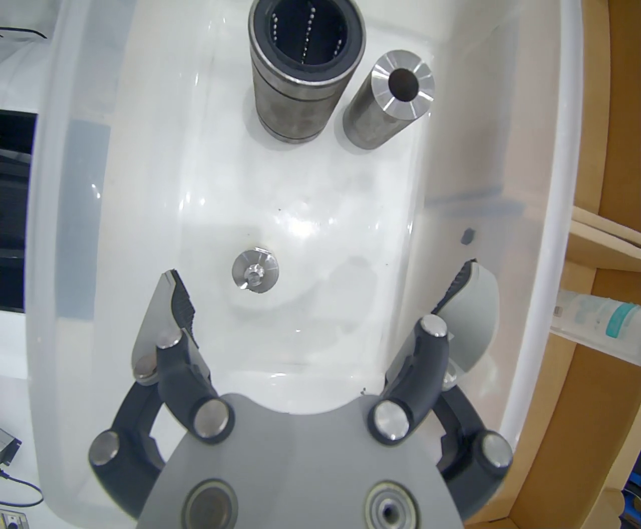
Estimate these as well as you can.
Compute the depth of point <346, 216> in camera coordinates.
0.182 m
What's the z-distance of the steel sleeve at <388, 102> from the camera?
0.126 m
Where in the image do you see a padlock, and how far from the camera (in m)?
padlock not visible
